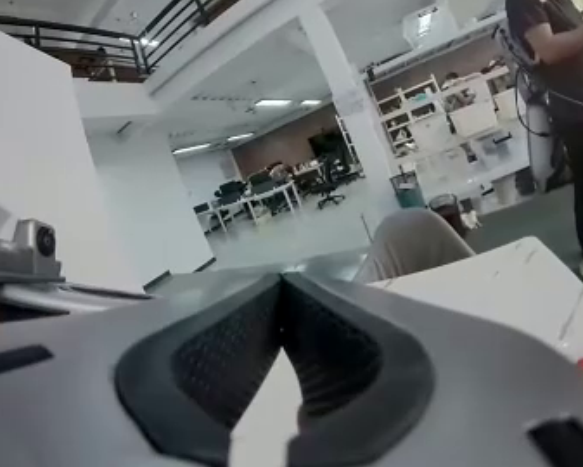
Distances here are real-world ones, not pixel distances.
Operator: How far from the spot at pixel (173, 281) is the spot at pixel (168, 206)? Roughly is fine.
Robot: It comes to 1.29 meters.
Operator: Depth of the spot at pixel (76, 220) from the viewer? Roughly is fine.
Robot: 0.95 meters from the camera.
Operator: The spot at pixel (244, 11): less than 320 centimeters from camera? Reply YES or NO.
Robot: YES
